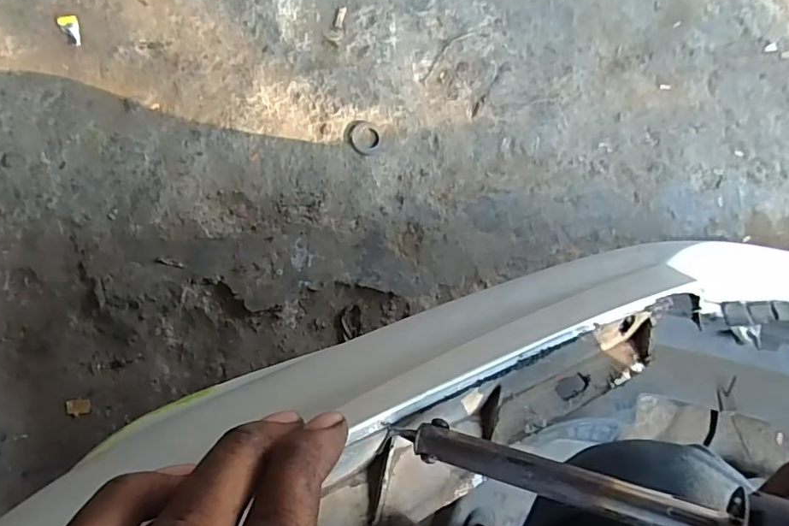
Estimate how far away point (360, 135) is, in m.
0.701
